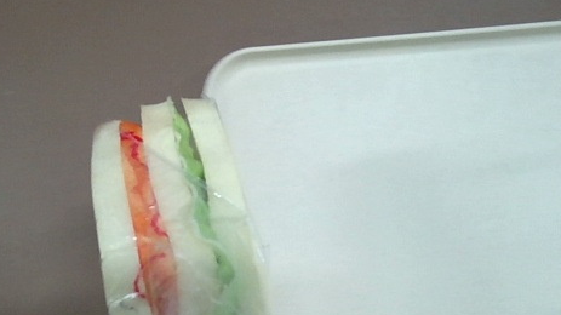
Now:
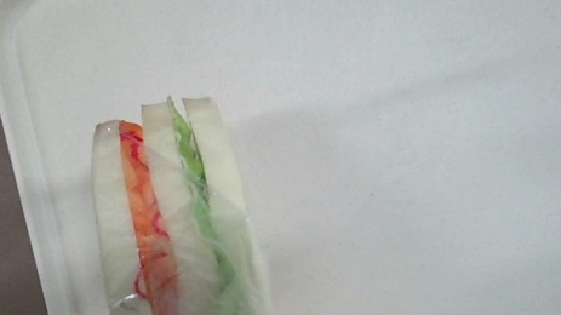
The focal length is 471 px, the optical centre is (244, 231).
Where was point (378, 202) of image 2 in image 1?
[474, 244]
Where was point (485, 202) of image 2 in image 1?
[558, 255]
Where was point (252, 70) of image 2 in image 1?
[390, 135]
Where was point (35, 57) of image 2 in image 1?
[231, 107]
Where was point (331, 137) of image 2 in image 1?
[443, 191]
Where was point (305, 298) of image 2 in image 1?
[408, 311]
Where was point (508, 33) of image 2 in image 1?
out of view
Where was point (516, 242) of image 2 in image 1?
out of view
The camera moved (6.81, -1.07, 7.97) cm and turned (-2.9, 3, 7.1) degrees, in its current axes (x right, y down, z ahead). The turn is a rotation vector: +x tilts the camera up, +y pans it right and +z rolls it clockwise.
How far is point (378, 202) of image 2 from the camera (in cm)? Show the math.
Match in image 1: (474, 244)
Lens distortion: small
With the camera's turn undone = (474, 244) rotated by (2.9, -3, -7.1) degrees = (443, 194)
Parallax in x = 443 - 378 = 65 px
Pixels from centre = 443 - 244 = 199 px
Depth = (focal length * move right - pixels from centre * move ahead) / parallax = (471 * 6.81 - 199 * 7.97) / 65 = (3207.51 - 1586.03) / 65 = 1621.48 / 65 = 24.9 cm
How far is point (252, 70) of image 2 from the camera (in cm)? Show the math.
Match in image 1: (390, 135)
Lens distortion: small
With the camera's turn undone = (390, 135) rotated by (2.9, -3, -7.1) degrees = (351, 96)
Parallax in x = 351 - 252 = 99 px
Pixels from centre = 351 - 244 = 107 px
Depth = (focal length * move right - pixels from centre * move ahead) / parallax = (471 * 6.81 - 107 * 7.97) / 99 = (3207.51 - 852.79) / 99 = 2354.72 / 99 = 23.8 cm
